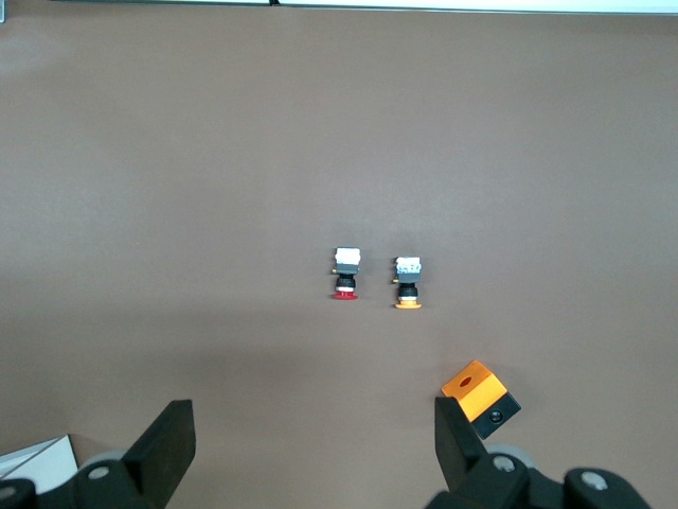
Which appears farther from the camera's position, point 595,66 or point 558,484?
point 595,66

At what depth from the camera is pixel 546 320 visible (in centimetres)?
63.3

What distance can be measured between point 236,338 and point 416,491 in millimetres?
370

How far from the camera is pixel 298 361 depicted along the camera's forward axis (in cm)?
63.3

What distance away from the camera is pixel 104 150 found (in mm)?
627

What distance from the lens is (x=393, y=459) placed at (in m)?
0.637

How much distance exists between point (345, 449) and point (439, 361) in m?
0.200

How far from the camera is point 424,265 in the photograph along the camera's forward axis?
2.073 feet

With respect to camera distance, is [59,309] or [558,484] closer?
[558,484]

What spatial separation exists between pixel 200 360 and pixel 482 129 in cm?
56.1

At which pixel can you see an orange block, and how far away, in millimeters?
[474,388], 566 millimeters

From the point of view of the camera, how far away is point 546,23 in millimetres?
626

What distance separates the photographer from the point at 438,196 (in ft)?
2.068

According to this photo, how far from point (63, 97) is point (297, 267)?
17.63 inches

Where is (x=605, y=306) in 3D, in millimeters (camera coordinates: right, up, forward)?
(411, -79, 633)

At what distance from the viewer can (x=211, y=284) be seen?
2.069 ft

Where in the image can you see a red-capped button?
(344, 276)

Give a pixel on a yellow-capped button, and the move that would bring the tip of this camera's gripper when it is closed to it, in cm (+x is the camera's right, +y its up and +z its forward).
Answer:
[408,282], offset (11.0, 2.1, 44.5)

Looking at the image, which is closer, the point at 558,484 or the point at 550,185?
the point at 558,484

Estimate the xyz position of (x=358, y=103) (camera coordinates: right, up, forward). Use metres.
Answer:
(0.026, 0.234, 0.627)
